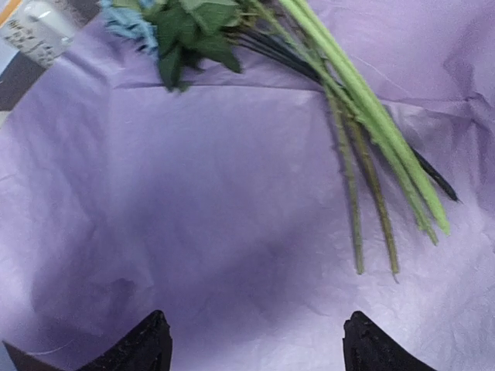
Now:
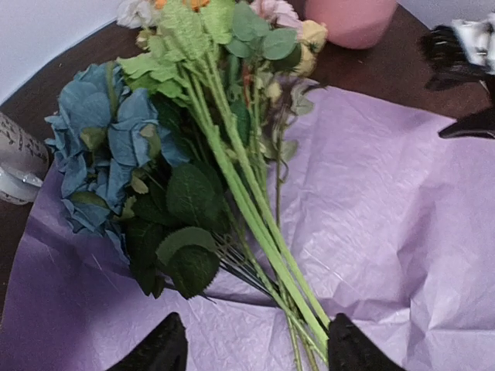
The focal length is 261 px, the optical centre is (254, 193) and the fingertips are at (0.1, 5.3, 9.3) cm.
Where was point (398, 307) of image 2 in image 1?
[451, 102]
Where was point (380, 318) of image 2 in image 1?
[434, 107]
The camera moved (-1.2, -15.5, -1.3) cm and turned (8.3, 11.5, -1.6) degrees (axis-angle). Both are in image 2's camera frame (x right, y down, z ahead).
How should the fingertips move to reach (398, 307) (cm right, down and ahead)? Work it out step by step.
Same point in image 1: (451, 102)
Lens distortion: too large to triangulate
Depth by eye: about 21.0 cm
Right of the camera: about 14.0 cm
Down from the camera: about 11.1 cm
Offset = (right, down, depth) - fingertips = (14.0, 11.1, 21.0) - (0.1, 5.3, 9.3) = (13.9, 5.8, 11.7) cm
Between the fingers? no
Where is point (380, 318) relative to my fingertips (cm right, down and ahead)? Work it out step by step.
Same point in image 1: (434, 107)
Lens distortion: too large to triangulate
Depth by eye: about 20.7 cm
Right of the camera: about 12.0 cm
Down from the camera: about 11.8 cm
Offset = (right, down, depth) - fingertips = (12.0, 11.8, 20.7) - (0.1, 5.3, 9.3) = (11.9, 6.5, 11.4) cm
Between the fingers? no
